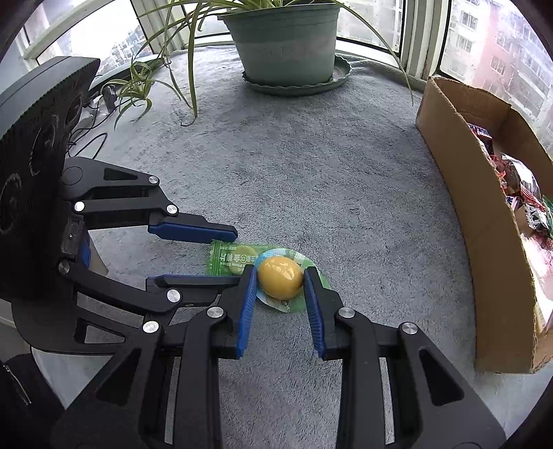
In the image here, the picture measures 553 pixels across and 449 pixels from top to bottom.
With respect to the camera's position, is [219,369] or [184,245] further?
[184,245]

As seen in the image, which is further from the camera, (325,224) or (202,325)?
(325,224)

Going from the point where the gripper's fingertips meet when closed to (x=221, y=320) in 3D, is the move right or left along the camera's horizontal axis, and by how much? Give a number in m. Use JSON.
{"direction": "left", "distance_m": 0.023}

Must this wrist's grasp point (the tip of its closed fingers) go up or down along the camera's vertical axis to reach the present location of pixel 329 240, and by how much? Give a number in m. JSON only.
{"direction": "up", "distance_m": 0.021}

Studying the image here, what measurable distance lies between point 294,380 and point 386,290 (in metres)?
0.081

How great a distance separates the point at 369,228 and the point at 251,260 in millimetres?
84

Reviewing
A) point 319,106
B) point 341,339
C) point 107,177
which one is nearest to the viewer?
point 341,339

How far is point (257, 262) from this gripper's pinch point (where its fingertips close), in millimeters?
17

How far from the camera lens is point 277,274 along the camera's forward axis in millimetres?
116

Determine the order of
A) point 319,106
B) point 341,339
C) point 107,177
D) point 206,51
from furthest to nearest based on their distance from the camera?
point 206,51 → point 319,106 → point 107,177 → point 341,339

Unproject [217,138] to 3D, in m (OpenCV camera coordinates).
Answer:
(-0.064, -0.085, 0.209)

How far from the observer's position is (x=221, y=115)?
0.755 ft

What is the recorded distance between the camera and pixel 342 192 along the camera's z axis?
15.7cm

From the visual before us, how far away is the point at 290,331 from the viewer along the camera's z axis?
118mm

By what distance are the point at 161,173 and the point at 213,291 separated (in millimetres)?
151

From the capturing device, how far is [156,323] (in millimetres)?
66

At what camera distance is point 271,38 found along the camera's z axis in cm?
16.2

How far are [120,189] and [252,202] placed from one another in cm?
9.9

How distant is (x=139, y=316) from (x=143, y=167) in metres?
0.167

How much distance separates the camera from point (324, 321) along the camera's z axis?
74mm

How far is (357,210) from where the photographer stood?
0.487 feet

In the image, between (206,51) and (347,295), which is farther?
(206,51)

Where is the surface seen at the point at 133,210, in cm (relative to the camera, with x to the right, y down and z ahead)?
(-8.6, -0.5, 10.6)

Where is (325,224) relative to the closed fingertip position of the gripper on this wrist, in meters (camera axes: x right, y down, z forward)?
(0.032, -0.032, 0.018)

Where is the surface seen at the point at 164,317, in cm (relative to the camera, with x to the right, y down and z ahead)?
(-5.5, 4.8, 8.5)

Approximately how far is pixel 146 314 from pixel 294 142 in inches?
6.99

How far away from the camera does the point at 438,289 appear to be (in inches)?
4.37
